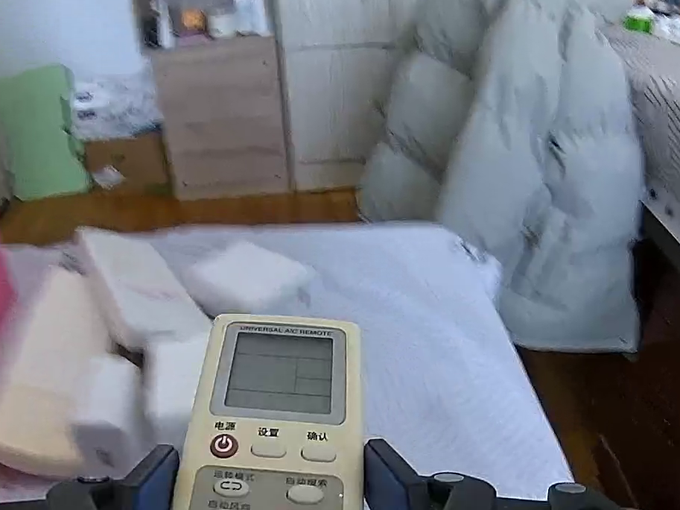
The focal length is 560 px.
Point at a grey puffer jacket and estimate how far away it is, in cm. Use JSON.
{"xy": [512, 145], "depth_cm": 61.7}
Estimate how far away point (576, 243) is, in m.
0.701
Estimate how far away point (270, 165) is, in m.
2.046
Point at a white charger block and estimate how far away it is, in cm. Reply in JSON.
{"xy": [247, 279], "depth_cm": 30.4}
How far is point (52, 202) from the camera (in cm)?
235.2
